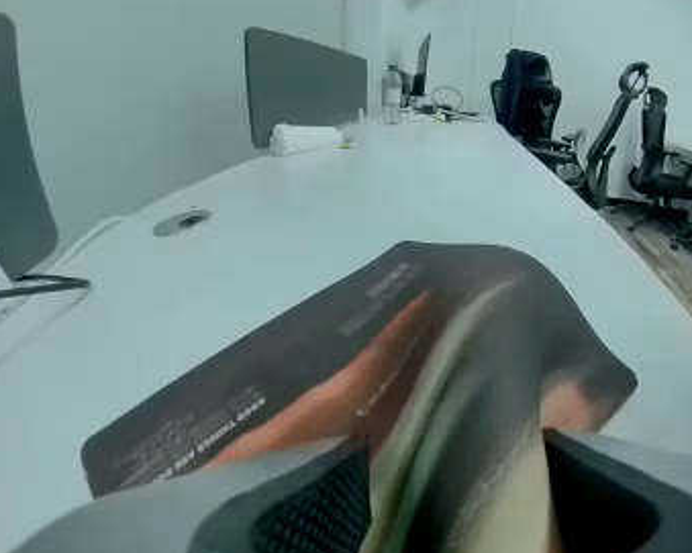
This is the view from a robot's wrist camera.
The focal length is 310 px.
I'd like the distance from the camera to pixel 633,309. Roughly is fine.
15 cm.

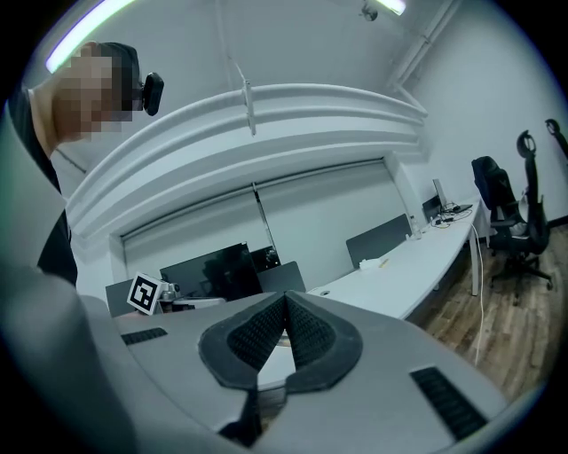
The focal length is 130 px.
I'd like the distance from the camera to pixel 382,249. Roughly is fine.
98 cm.

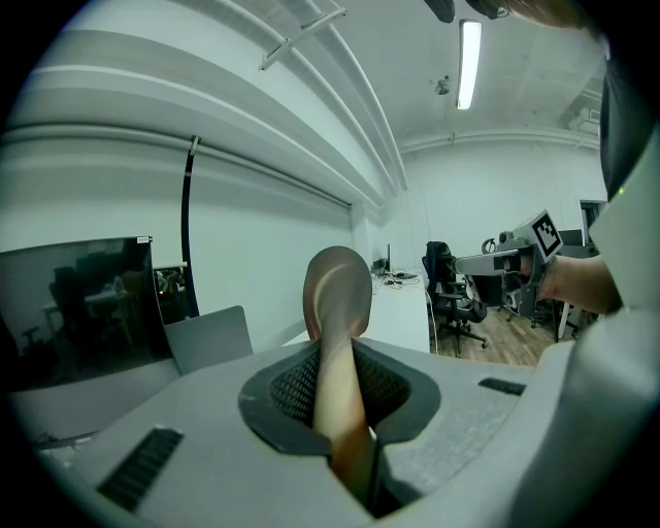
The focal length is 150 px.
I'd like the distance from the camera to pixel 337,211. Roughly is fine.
176 cm.

